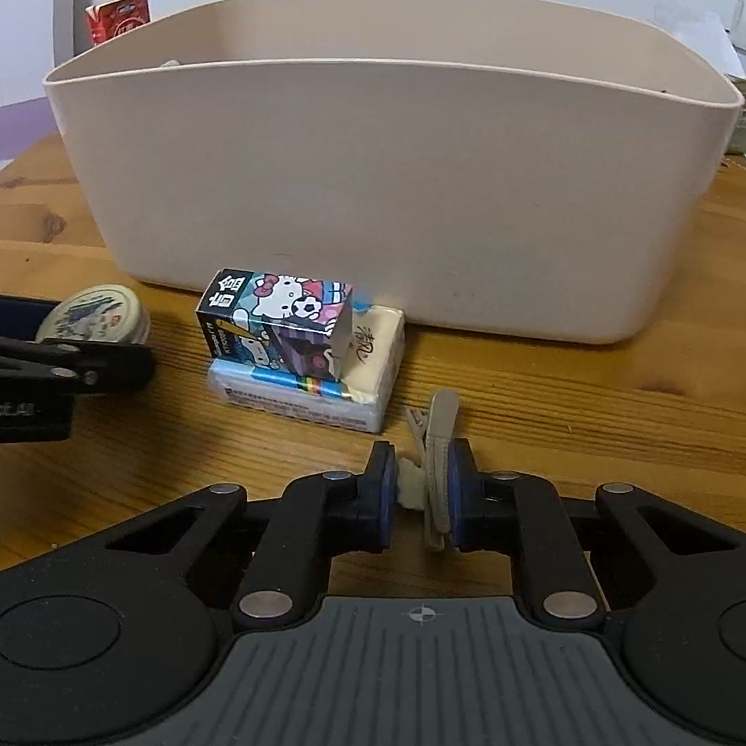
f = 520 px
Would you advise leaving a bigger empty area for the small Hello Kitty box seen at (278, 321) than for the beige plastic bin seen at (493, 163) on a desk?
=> No
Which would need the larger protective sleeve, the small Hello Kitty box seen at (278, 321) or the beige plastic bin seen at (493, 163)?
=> The beige plastic bin
